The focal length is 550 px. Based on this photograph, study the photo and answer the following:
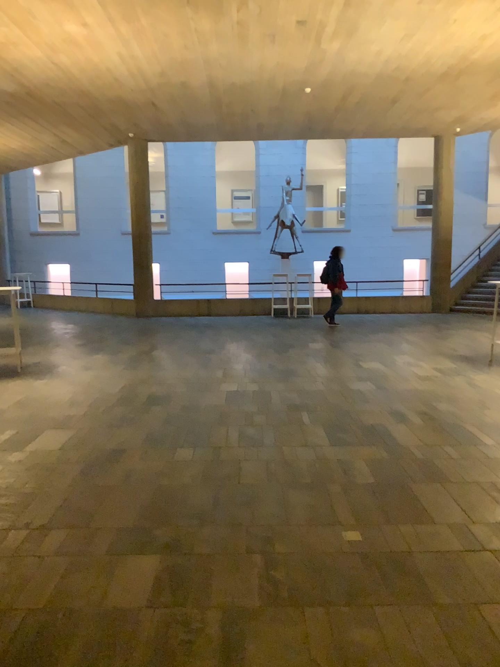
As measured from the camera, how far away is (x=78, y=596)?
2525 mm

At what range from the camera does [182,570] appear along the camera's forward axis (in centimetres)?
272

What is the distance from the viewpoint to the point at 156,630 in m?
2.30

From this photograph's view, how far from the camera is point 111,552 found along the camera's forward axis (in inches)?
114

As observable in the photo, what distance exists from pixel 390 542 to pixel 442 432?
2064 millimetres

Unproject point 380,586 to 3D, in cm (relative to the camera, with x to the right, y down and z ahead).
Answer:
(62, 122, 259)

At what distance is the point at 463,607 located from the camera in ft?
7.99

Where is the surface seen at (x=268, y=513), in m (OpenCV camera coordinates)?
(0.12, 1.13, 3.33)

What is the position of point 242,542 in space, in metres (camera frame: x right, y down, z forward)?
(-0.04, 1.17, 3.00)

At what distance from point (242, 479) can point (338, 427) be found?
4.66 feet

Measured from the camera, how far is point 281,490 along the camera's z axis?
367cm

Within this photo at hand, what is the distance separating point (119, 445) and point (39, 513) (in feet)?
3.96

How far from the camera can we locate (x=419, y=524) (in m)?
3.19

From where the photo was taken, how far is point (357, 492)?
11.9ft

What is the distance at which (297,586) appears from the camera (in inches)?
102
